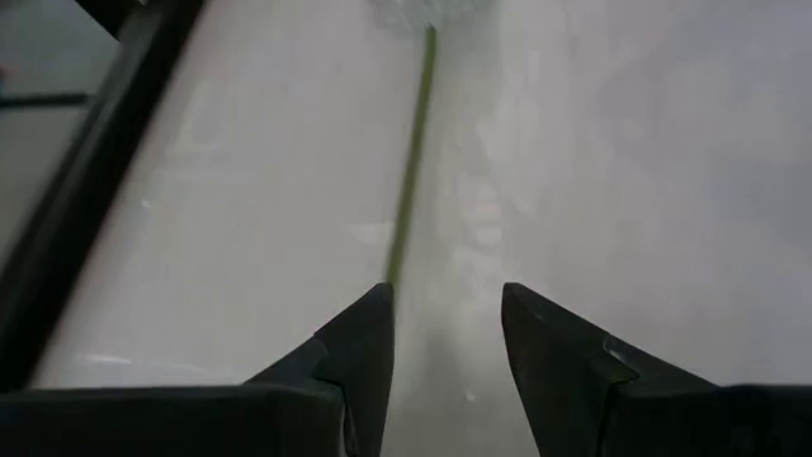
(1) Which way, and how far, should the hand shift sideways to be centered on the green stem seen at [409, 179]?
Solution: Left: 1.1 cm.
